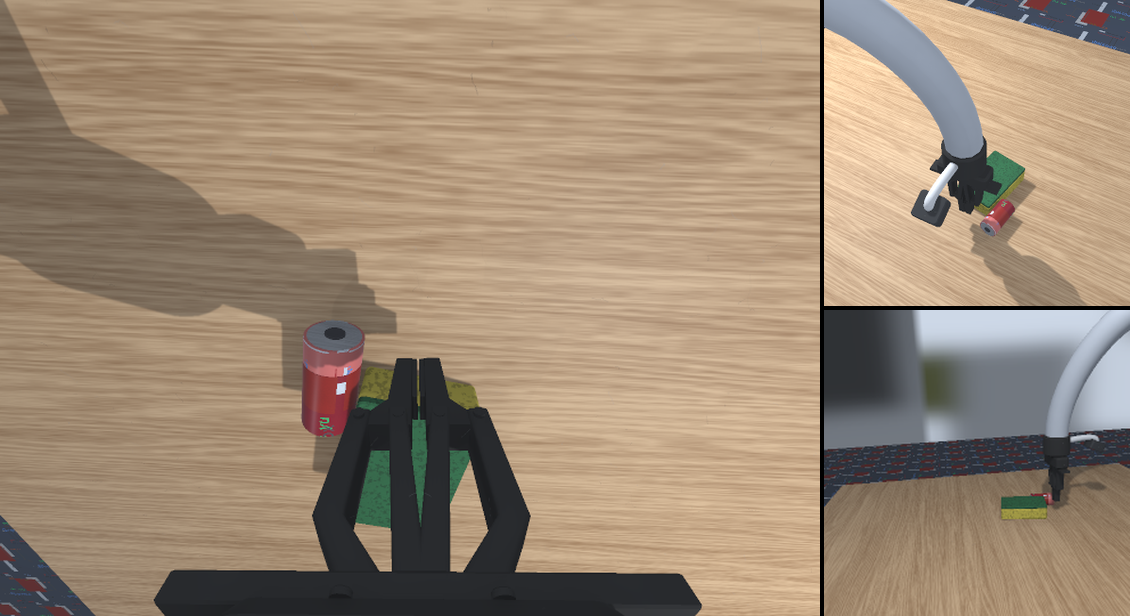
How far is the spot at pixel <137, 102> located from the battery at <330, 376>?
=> About 0.153 meters
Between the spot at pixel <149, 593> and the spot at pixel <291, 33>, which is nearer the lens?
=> The spot at pixel <291, 33>
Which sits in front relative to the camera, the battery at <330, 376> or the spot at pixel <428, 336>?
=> The battery at <330, 376>
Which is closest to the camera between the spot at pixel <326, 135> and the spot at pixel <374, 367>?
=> The spot at pixel <326, 135>
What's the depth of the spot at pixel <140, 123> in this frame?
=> About 0.135 meters
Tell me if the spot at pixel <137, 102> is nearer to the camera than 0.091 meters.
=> No
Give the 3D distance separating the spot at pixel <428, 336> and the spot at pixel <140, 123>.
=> About 0.176 meters
